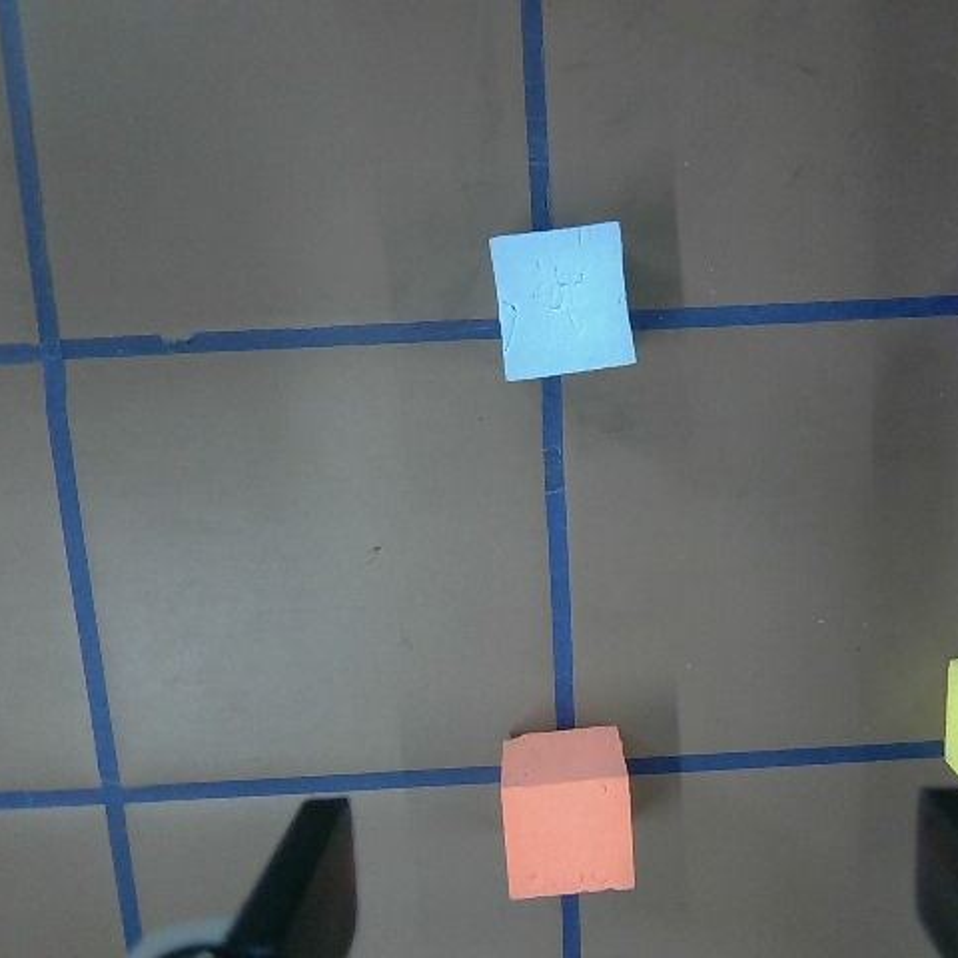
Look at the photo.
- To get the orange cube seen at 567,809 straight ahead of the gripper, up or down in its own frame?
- down
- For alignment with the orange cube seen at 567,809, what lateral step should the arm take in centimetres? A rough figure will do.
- left 1 centimetre
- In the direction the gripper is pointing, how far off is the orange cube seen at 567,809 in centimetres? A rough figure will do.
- around 27 centimetres
